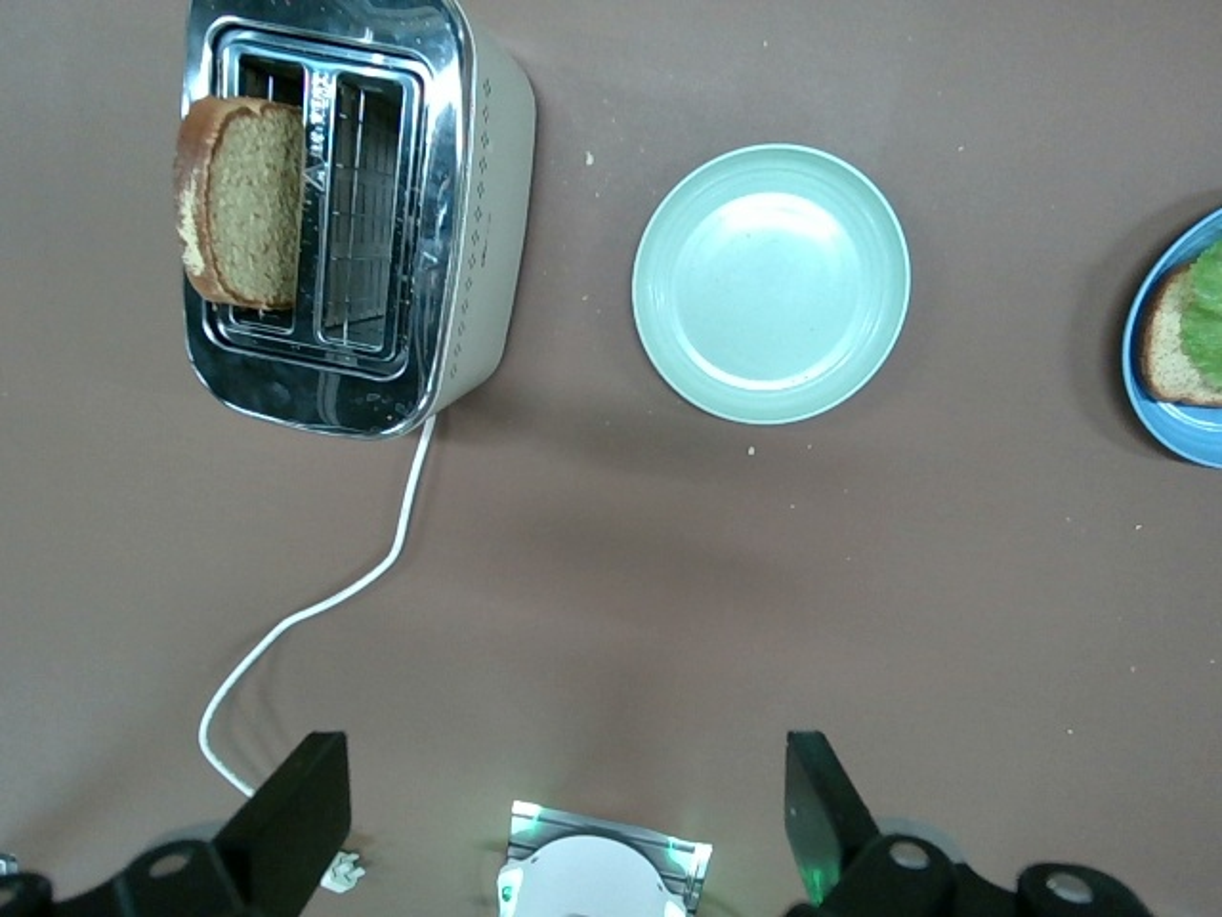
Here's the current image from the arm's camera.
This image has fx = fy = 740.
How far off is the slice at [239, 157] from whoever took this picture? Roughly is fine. ~36 cm
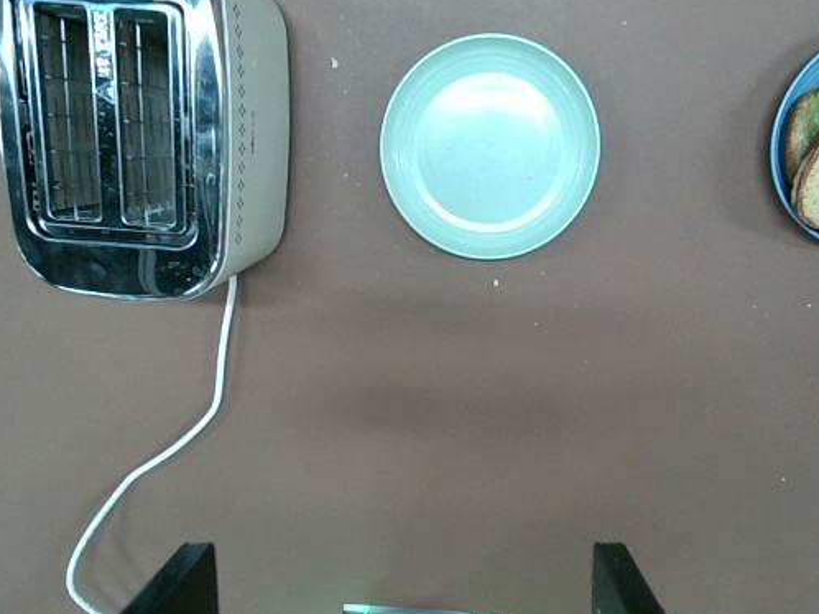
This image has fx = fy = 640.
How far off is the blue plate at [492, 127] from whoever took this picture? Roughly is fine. ~59 cm
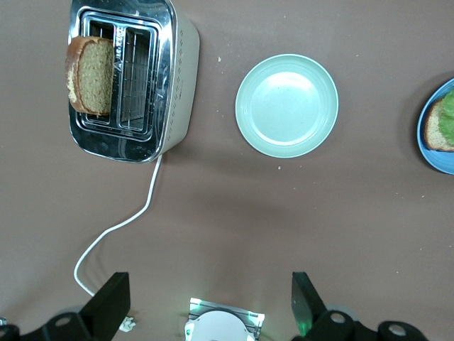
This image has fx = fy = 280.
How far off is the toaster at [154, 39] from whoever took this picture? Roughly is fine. ~37 cm
